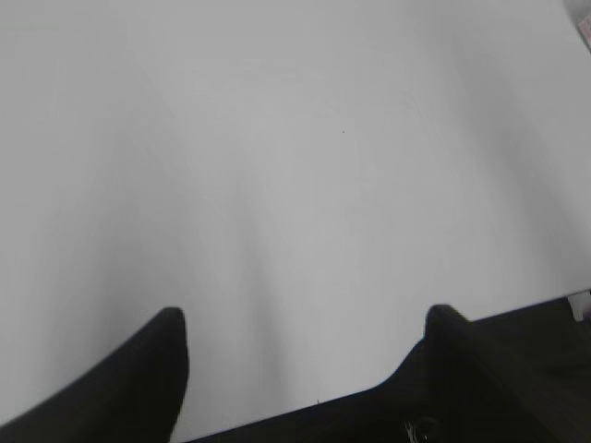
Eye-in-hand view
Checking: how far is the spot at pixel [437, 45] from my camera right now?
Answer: 42.4 cm.
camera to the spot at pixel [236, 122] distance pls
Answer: 39.5 cm.
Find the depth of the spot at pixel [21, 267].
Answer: 34.9 cm.
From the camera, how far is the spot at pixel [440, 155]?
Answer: 38.5 cm.
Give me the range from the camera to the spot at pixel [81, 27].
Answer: 43.2 cm.
